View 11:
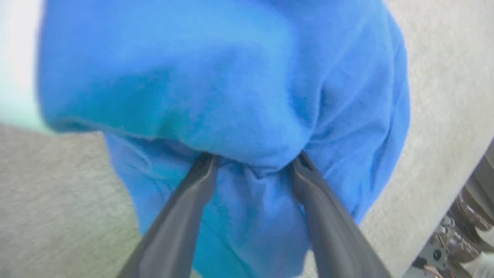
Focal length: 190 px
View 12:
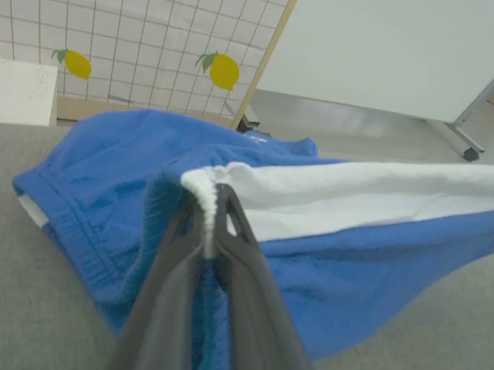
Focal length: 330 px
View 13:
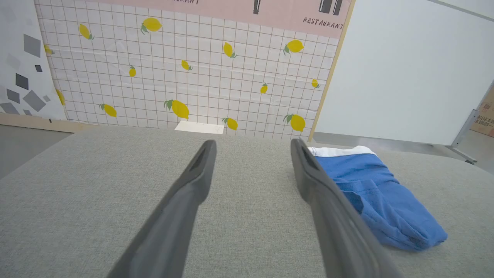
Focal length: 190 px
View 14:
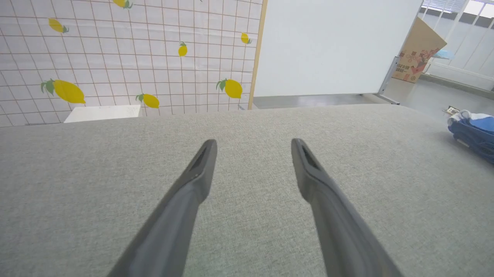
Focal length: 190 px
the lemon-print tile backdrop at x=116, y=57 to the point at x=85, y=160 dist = 0.573 m
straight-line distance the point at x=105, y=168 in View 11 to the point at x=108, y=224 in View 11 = 0.029 m
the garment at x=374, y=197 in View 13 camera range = 0.240 m
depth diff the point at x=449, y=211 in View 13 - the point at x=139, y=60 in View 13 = -0.506 m
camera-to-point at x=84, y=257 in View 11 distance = 0.091 m
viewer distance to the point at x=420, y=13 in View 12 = 1.032 m
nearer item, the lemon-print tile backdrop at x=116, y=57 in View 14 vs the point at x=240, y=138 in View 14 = the point at x=240, y=138 in View 14
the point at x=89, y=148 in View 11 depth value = 0.098 m
